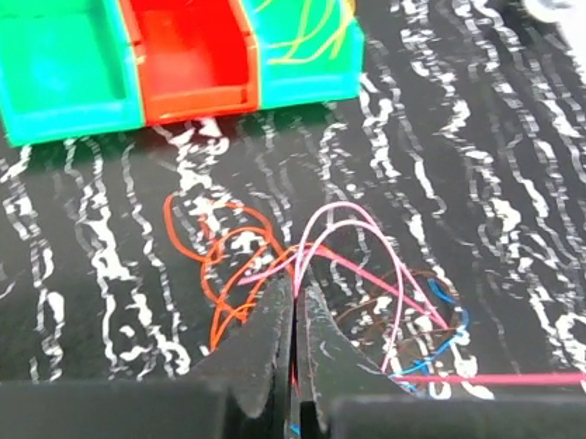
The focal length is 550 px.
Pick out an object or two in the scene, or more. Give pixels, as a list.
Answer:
- thin red cable (557, 379)

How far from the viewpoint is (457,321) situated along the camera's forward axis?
1.856 ft

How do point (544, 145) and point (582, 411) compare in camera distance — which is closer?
point (582, 411)

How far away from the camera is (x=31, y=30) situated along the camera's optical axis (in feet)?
1.92

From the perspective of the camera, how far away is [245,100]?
1.886 ft

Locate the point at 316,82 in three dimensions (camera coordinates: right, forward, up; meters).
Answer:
(0.026, 0.598, 0.149)

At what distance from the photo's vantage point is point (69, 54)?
58.3 centimetres

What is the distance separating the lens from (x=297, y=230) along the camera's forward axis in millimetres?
565

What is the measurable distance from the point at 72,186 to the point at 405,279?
344 mm

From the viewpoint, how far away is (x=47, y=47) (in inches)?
22.85

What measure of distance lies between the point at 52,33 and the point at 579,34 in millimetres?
745

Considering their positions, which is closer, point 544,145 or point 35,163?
point 35,163

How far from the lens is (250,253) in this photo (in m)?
0.54

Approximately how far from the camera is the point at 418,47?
0.73m

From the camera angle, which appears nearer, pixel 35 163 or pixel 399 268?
pixel 35 163

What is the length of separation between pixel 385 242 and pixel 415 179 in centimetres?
9.5

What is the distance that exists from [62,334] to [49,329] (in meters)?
0.01

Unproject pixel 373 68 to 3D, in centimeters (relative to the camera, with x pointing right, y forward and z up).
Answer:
(10.1, 69.0, 19.0)
